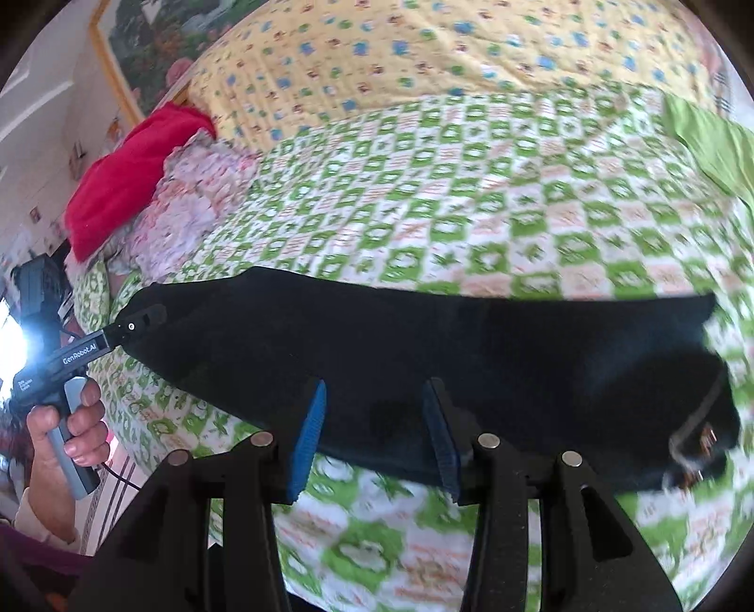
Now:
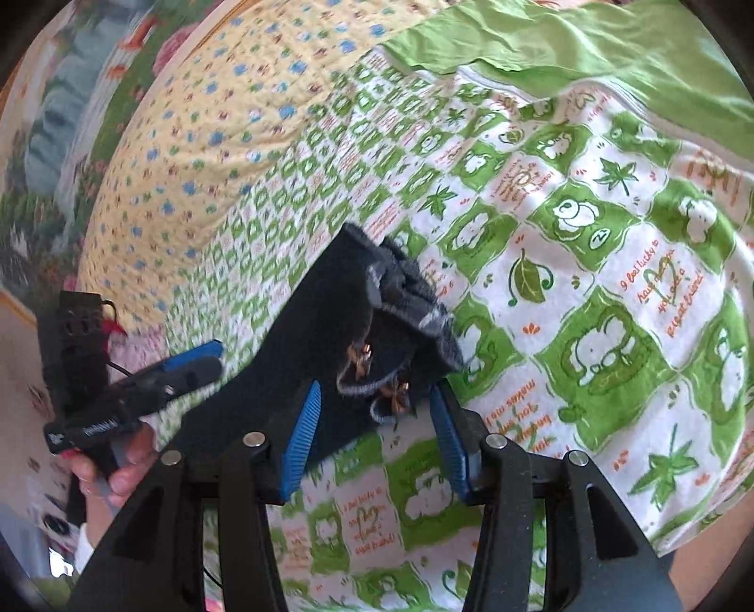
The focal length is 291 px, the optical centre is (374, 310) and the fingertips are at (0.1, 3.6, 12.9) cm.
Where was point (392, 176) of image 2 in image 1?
[670, 235]
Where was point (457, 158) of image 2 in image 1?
[729, 286]
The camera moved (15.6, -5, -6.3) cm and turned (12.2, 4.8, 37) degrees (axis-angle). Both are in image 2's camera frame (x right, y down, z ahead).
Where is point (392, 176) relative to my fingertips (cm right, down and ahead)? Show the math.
Match in image 1: (670, 235)
Lens distortion: too large to triangulate
Depth ≈ 26.1 cm
Right of the camera ≈ 1.7 cm
Down from the camera ≈ -13.0 cm
From the fingertips = (right, down, depth) − fingertips = (1.7, -13.0, 26.1) − (0.1, 3.6, 12.9) = (1.6, -16.6, 13.2) cm
Between the fingers? no
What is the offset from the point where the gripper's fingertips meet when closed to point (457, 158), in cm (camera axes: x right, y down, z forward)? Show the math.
Match in image 1: (729, 286)
Lens distortion: too large to triangulate
Depth ≈ 19.3 cm
Right of the camera ≈ 6.3 cm
Down from the camera ≈ -11.6 cm
From the fingertips = (right, down, depth) − fingertips = (6.3, -11.6, 19.3) − (0.1, 3.6, 12.9) = (6.2, -15.2, 6.4) cm
Between the fingers? no
